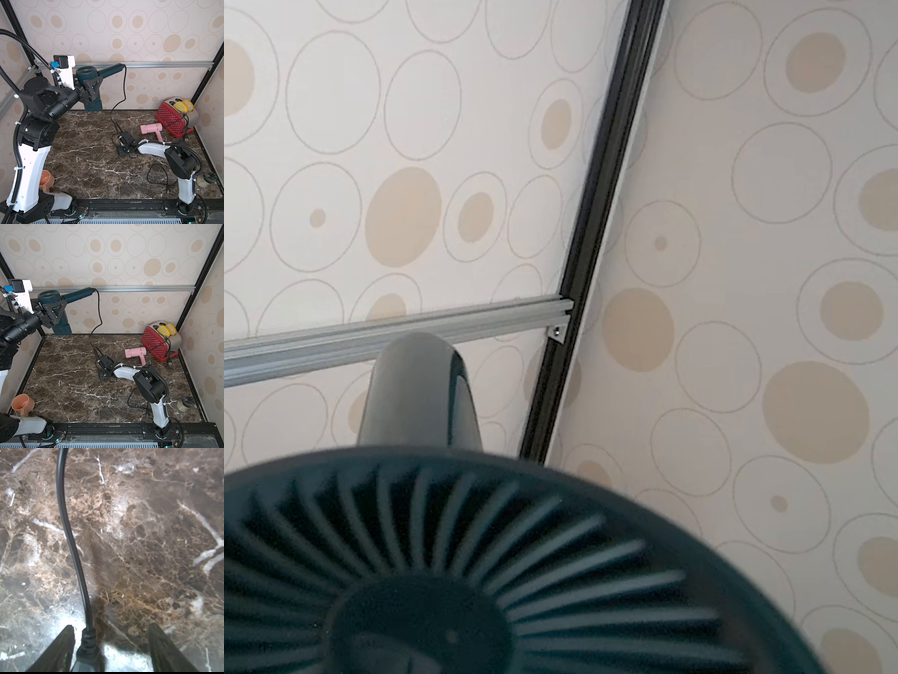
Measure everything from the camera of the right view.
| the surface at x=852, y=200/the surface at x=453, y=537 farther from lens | surface at x=852, y=200 |
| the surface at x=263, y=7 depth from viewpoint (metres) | 0.496 |
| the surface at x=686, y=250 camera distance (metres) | 0.902 |
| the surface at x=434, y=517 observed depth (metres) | 0.075 |
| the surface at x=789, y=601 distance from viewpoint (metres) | 0.883 |
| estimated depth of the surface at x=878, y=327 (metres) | 0.794 |
